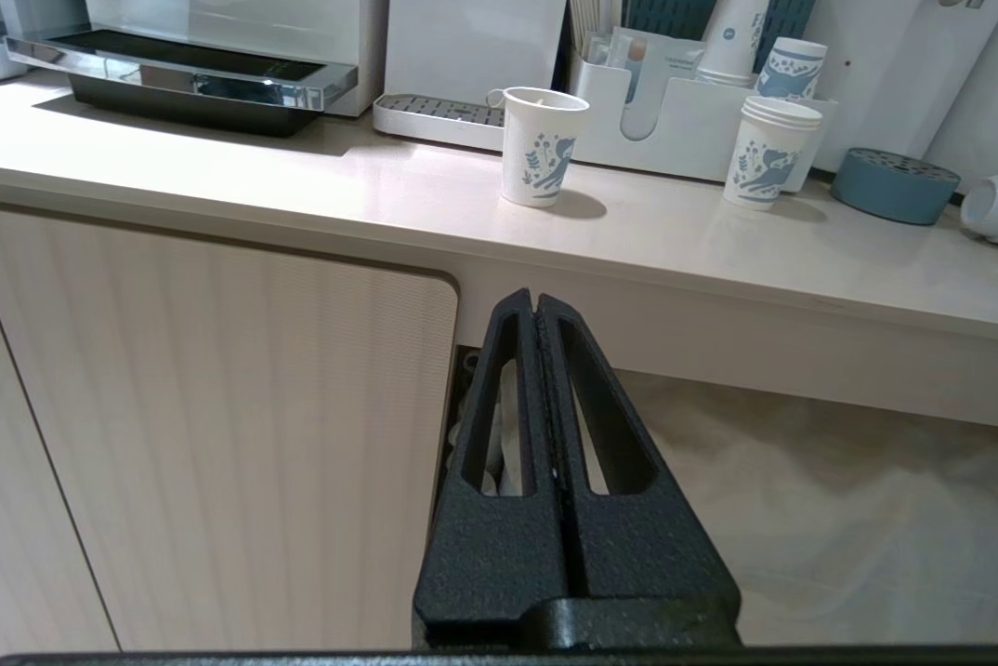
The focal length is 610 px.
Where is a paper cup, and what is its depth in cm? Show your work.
Location: (793, 67)
Edge pixels: (766, 63), (818, 76)
Apparent size = sqrt((818 - 766)^2 + (76 - 63)^2) = 54 px
Actual size ≈ 5.5 cm
Distance from the camera = focal length * actual size / apparent size = 610 * 5.5 / 54 = 62.1 cm
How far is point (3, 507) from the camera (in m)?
0.680
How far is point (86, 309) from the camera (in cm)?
51.8
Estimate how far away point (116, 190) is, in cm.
46.3
